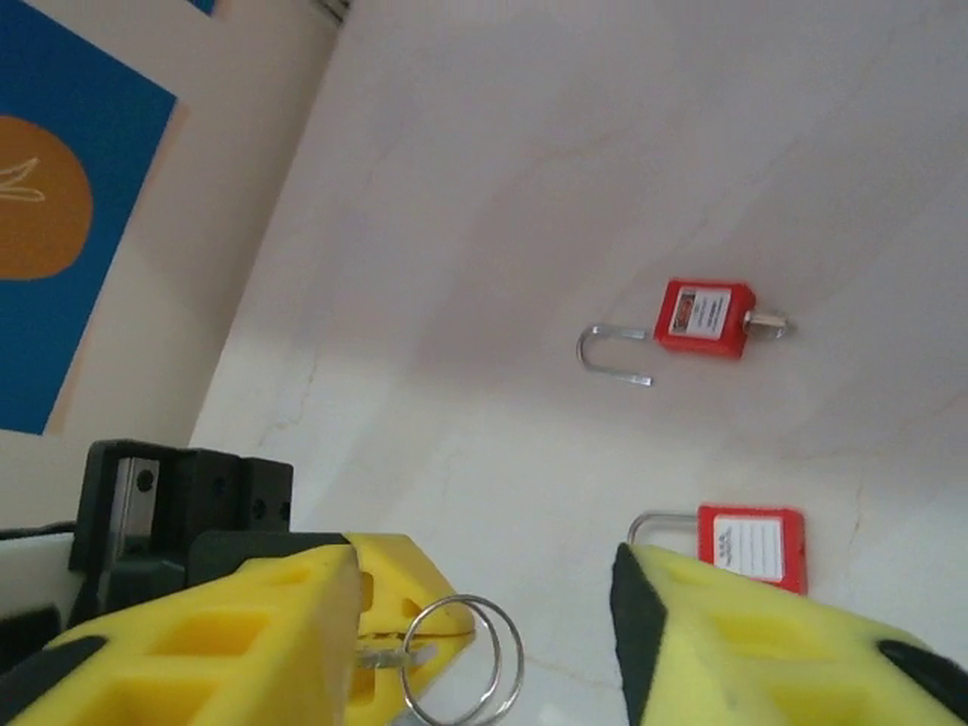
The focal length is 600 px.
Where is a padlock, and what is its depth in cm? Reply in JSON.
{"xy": [758, 543], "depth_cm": 27.7}
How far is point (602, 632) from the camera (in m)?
0.329
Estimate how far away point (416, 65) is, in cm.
62.7
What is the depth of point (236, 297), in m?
0.764
